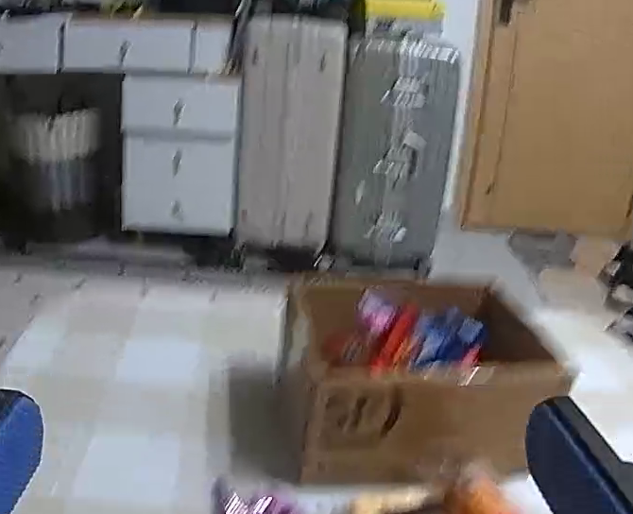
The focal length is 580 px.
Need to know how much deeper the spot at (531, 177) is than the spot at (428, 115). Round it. 76 cm.
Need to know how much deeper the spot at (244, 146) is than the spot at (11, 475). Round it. 198 cm.
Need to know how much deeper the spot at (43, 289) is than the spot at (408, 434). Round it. 142 cm.
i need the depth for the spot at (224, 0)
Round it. 190 cm.
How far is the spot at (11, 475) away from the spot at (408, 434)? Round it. 45 cm.
